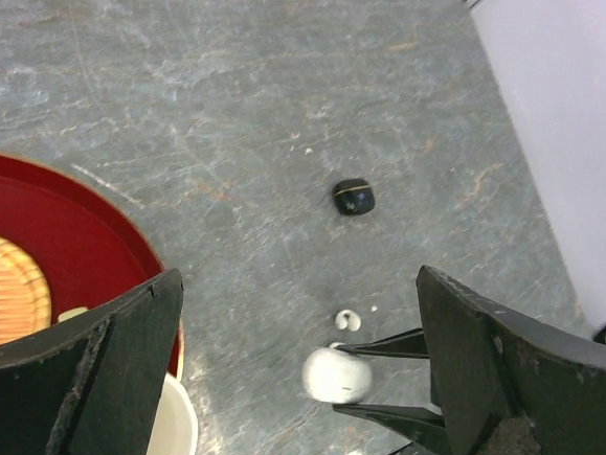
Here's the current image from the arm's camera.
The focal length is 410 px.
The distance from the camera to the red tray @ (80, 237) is 0.338 m.
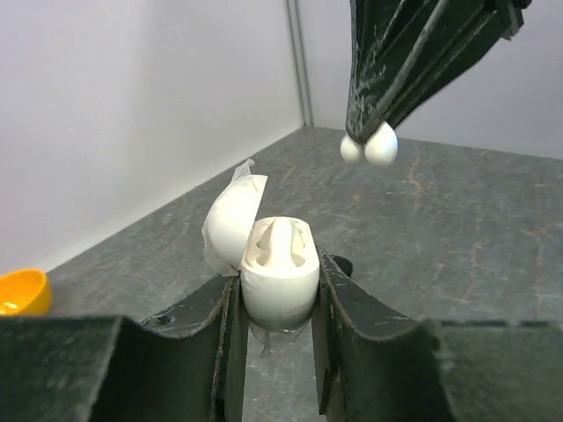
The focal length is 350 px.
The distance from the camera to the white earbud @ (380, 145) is 0.162 m.
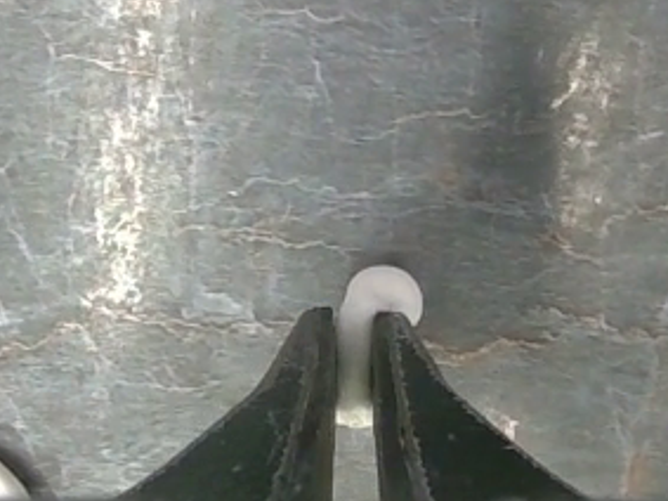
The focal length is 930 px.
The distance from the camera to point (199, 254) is 0.164 m.
